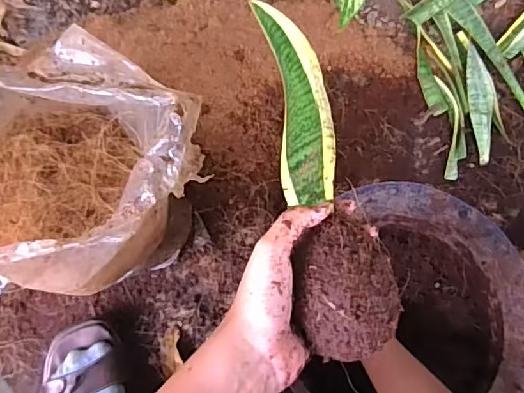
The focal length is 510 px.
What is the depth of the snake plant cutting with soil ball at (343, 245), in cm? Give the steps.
Edge pixels: (282, 12), (329, 361)
Real size ≈ 28.5 cm
Apparent size = √((329 - 282)² + (361 - 12)²) = 352 px
Distance = focal length × real size / apparent size = 510 × 28.5 / 352 = 41.3 cm
